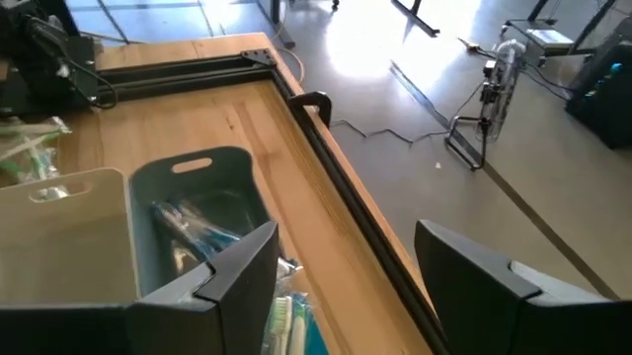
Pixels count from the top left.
[request] Current distance from fingertips to the black frame rail located at <336, 169>?
[reply] 38.8 cm from the fingertips.
